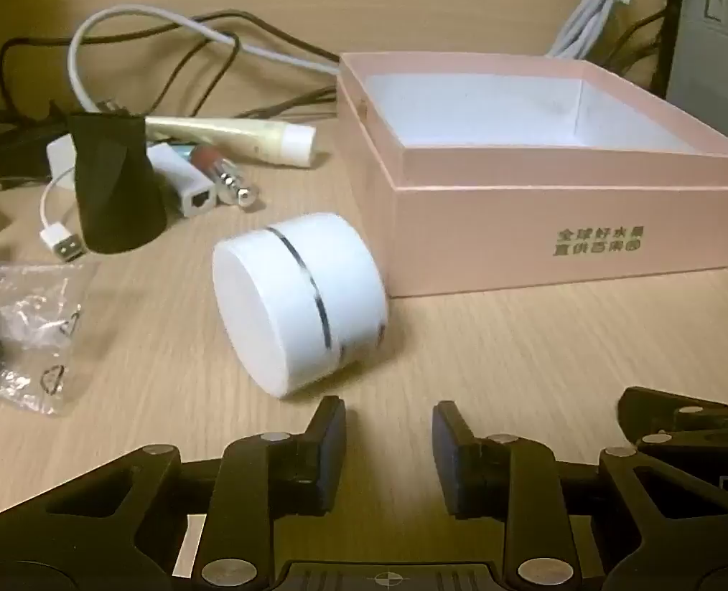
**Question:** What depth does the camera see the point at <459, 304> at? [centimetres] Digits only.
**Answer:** 23.5

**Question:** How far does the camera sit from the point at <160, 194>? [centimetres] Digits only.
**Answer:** 28.0

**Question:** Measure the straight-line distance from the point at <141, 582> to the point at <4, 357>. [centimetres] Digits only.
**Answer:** 18.2

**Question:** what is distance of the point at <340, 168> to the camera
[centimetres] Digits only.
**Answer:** 35.2

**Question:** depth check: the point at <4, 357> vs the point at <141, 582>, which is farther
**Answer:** point at <4, 357>

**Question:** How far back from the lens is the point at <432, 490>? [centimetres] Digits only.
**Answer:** 15.8

